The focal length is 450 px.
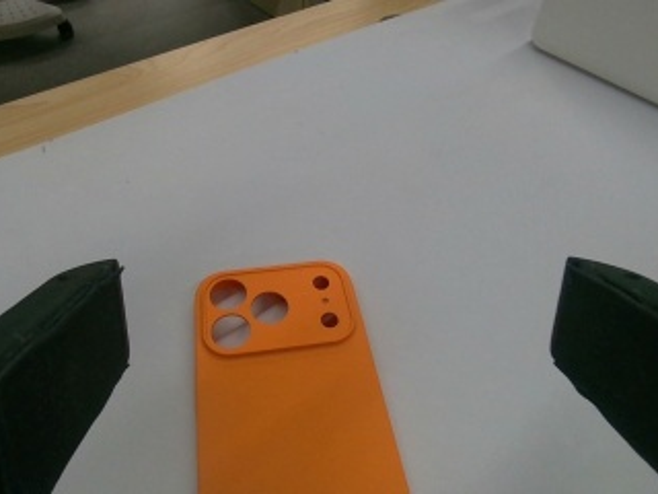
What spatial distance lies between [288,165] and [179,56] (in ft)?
0.63

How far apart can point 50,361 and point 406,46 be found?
38.6 centimetres

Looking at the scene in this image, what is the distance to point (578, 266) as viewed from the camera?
8.0 centimetres

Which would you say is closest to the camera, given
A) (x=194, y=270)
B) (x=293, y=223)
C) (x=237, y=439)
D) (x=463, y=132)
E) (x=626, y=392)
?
(x=626, y=392)

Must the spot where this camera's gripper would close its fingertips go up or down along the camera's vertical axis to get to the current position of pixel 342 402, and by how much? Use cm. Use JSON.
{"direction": "down", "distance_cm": 5.5}

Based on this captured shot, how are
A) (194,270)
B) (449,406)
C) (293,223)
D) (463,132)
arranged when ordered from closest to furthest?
(449,406)
(194,270)
(293,223)
(463,132)

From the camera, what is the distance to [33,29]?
1.37 metres

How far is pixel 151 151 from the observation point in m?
0.28

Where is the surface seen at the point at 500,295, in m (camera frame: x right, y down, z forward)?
(0.085, 0.024, 0.230)

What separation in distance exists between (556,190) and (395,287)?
0.426 ft

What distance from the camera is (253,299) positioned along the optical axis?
7.91 inches

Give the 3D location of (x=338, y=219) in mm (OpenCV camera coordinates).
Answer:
(5, -16, 253)

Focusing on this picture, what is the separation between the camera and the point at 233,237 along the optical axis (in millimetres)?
239

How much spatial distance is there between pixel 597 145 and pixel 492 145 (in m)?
0.07

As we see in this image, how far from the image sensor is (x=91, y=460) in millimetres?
164

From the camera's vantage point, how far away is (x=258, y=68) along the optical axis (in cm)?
34.5

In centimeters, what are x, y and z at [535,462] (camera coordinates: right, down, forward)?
(8.1, 8.4, 18.1)

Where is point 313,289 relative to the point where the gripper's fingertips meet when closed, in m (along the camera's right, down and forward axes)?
(-0.008, 0.013, 0.094)

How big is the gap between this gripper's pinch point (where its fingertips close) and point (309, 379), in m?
0.08

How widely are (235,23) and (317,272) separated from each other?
1.69 metres

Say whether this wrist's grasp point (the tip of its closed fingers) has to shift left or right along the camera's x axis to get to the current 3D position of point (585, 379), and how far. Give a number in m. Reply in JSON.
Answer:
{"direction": "right", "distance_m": 0.042}

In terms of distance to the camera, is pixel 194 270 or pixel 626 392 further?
pixel 194 270

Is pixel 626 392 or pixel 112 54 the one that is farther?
pixel 112 54

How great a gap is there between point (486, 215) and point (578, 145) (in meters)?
0.10

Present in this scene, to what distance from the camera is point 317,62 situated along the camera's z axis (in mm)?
356

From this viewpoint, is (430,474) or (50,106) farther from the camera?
(50,106)

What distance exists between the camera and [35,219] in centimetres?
23.5
